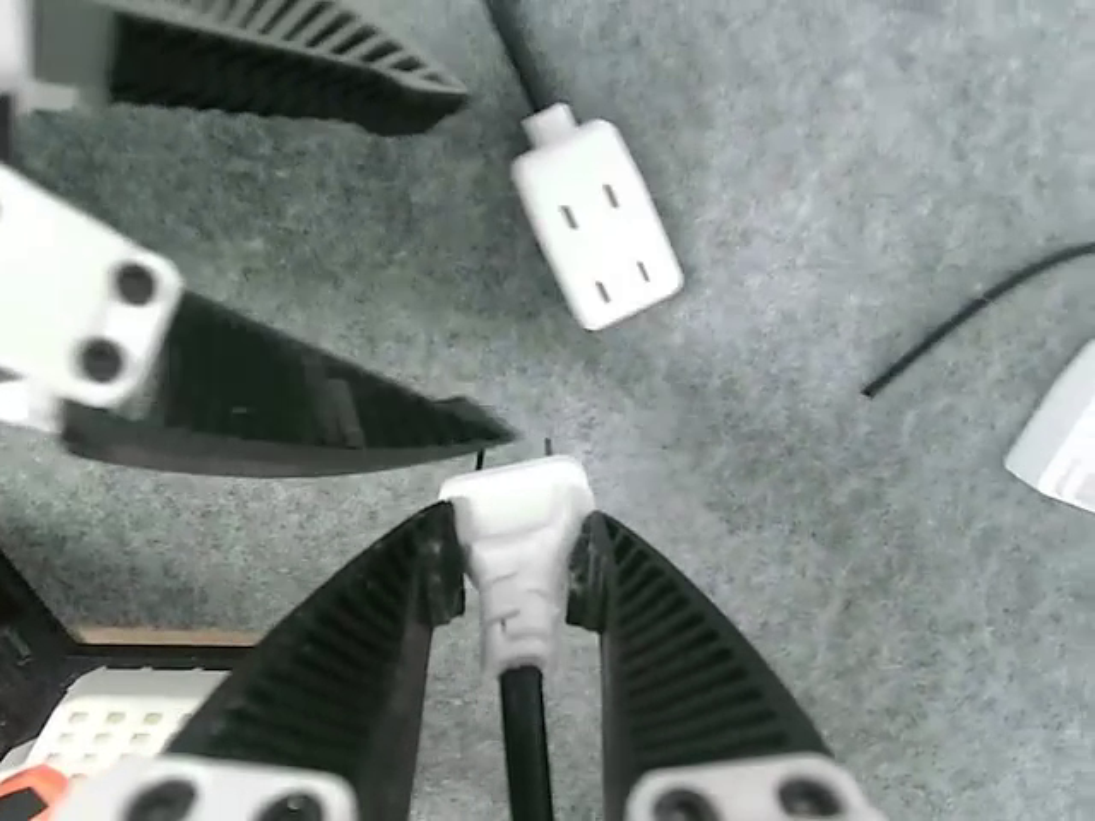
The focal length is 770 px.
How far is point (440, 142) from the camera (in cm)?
20.6
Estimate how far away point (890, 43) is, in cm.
20.9
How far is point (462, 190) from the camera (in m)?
0.211
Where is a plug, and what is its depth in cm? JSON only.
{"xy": [514, 503], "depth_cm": 11.6}
